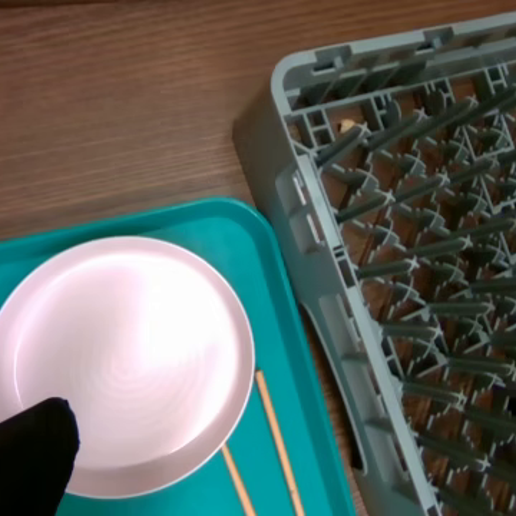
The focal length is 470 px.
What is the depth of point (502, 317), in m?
0.450
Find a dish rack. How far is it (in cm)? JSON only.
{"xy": [488, 187], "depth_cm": 46.6}
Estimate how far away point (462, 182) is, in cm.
45.2
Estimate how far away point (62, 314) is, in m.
0.341
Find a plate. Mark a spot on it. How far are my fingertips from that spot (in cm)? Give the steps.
Where the fingertips would meet: pixel (294, 424), depth ≈ 9.5 cm
Plate: pixel (121, 337), depth ≈ 35.2 cm
Forward = object depth - fingertip depth = 35.2 - 9.5 = 25.7 cm
Right of the fingertips ≈ -13.4 cm
Down from the fingertips ≈ 2.6 cm
Distance = √(forward² + right² + down²) = √(25.7² + (-13.4)² + 2.6²) = 29.1 cm
